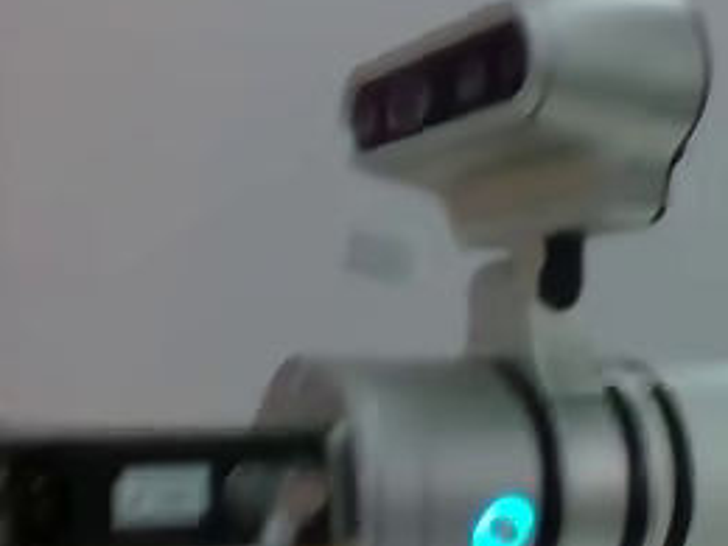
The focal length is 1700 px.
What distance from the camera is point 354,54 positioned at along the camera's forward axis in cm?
79.7

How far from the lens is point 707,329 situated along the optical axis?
0.760m

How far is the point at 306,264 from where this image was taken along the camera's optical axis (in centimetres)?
79.9

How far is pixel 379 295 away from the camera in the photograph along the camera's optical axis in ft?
2.595

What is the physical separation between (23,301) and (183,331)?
0.080 meters

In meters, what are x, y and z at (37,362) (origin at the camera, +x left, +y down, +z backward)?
(0.156, 0.043, -0.825)

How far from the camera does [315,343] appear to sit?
0.798 metres

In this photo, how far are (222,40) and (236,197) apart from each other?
7.2 cm

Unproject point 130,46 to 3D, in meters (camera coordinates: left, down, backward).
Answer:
(0.108, -0.105, -0.819)

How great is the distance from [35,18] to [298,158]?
142mm

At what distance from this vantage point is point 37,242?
826 millimetres

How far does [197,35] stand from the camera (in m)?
0.813

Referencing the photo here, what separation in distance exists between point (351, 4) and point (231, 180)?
0.321 ft

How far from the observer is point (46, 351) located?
0.824m

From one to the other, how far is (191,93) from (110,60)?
4.2cm

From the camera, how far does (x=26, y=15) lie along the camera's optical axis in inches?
32.68

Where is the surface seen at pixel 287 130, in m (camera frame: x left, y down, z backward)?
(0.035, -0.066, -0.803)
